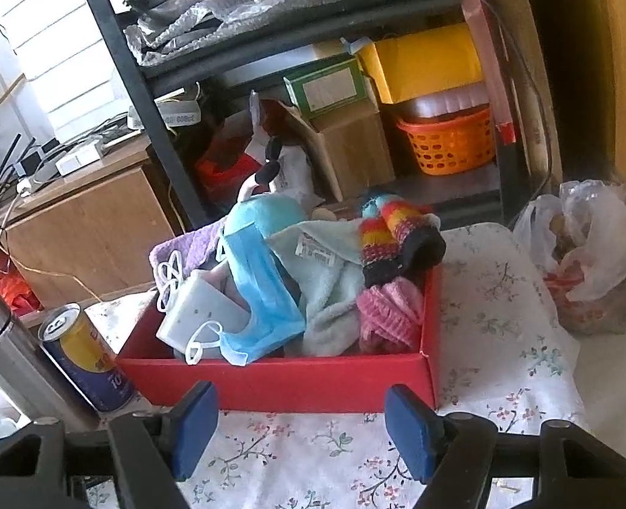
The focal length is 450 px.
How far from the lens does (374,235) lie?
0.36 m

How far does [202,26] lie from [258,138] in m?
0.25

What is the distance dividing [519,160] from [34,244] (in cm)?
95.7

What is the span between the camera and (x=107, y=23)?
579 mm

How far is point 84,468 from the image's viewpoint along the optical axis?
0.246 ft

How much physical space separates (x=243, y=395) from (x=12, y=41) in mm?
1085

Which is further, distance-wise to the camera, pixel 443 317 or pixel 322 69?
pixel 322 69

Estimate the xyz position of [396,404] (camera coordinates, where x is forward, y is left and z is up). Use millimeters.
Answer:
(109, -22, -38)

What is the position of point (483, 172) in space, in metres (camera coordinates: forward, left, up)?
(0.818, -0.328, 0.160)

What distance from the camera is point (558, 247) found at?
62.9cm

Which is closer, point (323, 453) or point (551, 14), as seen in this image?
point (323, 453)

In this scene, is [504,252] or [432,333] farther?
[504,252]

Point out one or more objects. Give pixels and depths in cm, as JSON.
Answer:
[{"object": "plastic bag", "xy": [593, 255], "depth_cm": 52.4}]

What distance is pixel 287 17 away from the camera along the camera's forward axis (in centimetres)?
59.4

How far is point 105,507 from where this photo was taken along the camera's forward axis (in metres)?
0.32

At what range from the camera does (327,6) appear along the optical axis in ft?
1.93

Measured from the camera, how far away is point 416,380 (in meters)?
0.30

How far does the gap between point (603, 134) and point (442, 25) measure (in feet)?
1.25
